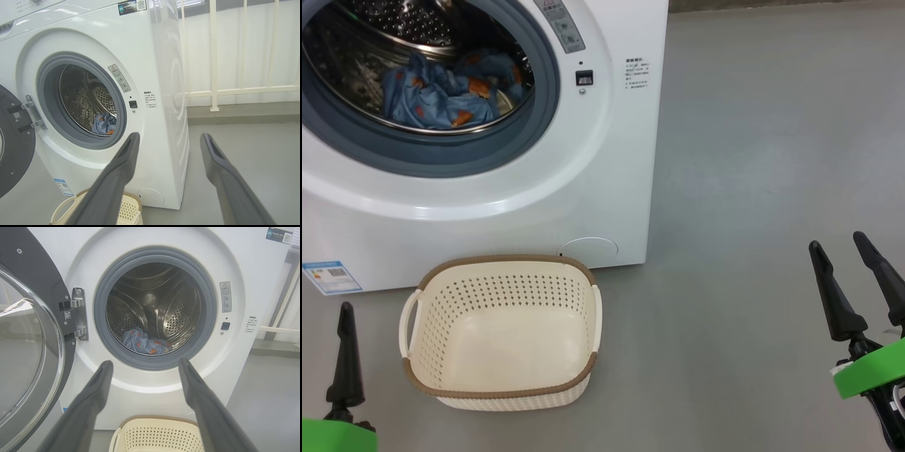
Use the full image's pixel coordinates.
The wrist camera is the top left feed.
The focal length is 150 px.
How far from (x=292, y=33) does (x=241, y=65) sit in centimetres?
34.2

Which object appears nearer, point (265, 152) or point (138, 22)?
point (138, 22)

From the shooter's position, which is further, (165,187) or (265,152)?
(265,152)

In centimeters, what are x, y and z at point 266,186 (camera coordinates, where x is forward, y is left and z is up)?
(55.5, -46.0, -29.3)

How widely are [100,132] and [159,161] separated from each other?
301 millimetres

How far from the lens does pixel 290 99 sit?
0.99 meters

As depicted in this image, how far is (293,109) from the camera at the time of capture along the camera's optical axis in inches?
35.30

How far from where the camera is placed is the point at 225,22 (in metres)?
0.94

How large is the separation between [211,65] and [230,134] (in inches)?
19.88

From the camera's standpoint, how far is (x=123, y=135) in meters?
0.52

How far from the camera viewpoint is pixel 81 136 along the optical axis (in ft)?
2.03

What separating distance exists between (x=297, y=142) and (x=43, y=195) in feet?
4.42

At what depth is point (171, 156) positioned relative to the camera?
46.3cm

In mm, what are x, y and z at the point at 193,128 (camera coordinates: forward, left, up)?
(1060, -306, -116)

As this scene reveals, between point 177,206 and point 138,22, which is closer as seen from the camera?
point 138,22

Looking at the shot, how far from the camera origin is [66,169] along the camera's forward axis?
652 mm

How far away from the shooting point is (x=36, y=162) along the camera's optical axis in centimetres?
110.2
